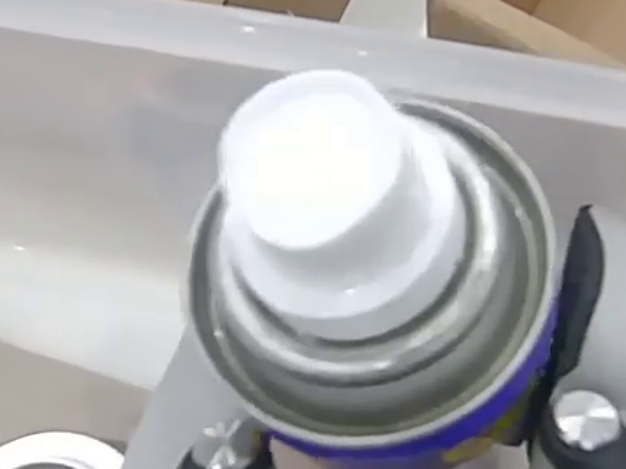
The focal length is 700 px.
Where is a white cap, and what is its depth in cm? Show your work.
Location: (343, 202)
Edges: (337, 72), (349, 339)
Apparent span = √((349 - 337)² + (339 - 72)²) = 267 px
Physical span ≈ 2.5 cm
Distance = focal length × physical span / apparent span = 700 × 2.5 / 267 = 6.6 cm
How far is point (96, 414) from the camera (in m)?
0.17
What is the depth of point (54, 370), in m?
0.17
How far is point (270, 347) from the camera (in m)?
0.07
